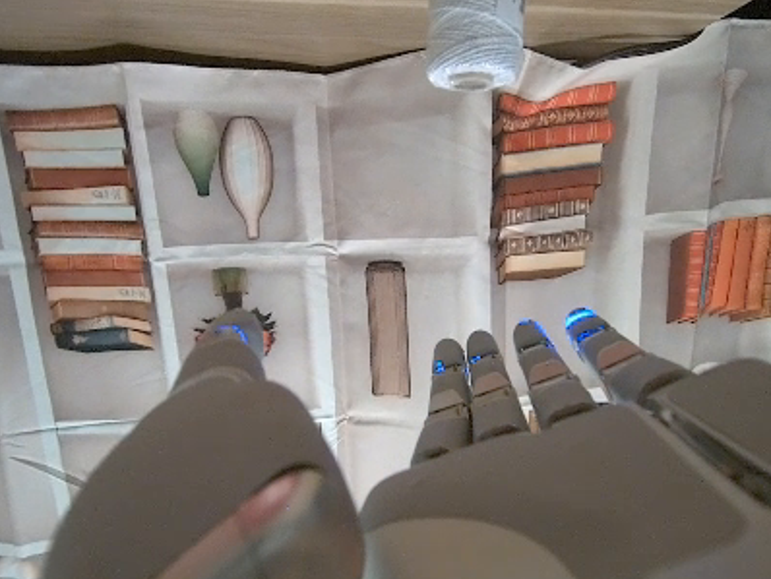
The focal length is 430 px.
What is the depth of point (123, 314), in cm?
52.4
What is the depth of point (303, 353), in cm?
55.8
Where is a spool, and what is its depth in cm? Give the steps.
Position in the image: (479, 18)
Edges: (429, 24), (524, 24)
Size in the image = 524 − 429 = 95 px
True size ≈ 4.7 cm
Distance from the camera = focal length × true size / size in the image = 430 × 4.7 / 95 = 21.3 cm
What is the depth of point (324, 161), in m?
0.52
